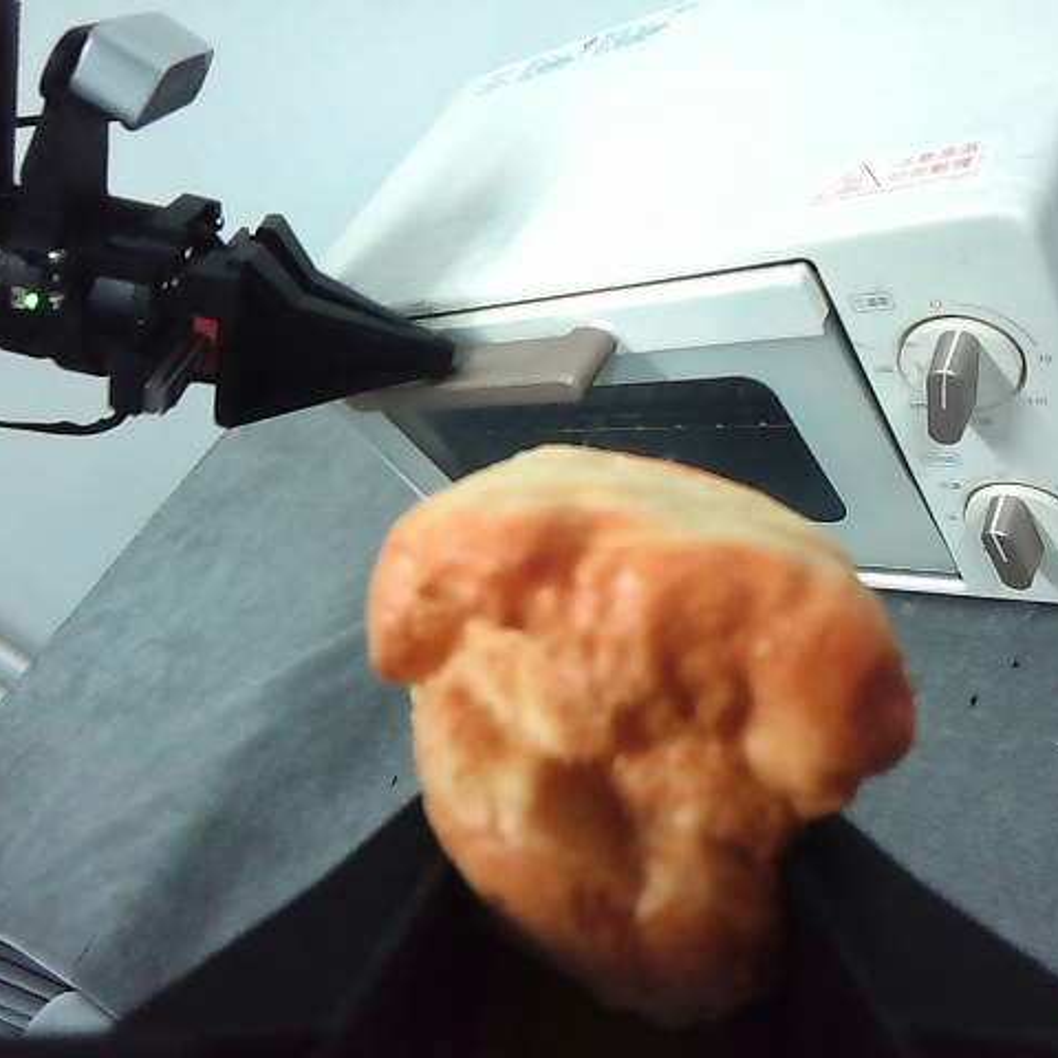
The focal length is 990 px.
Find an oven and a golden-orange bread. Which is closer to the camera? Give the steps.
Oven: at (814, 289), depth: about 30.2 cm
Golden-orange bread: at (624, 704), depth: about 7.9 cm
Depths: 7.9 < 30.2
Answer: golden-orange bread
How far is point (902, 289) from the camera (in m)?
0.29
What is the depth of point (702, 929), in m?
0.08
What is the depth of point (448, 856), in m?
0.09
